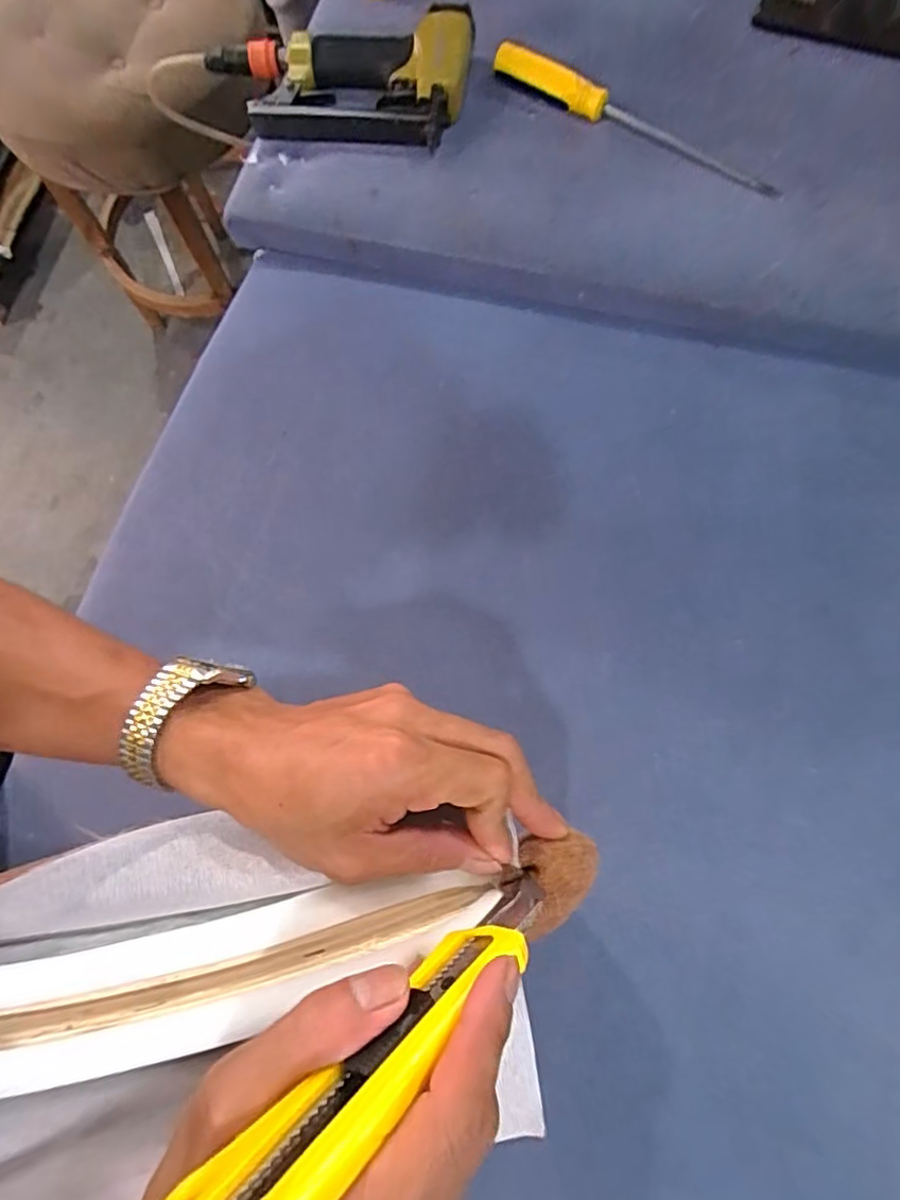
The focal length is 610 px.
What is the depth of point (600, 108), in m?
0.51
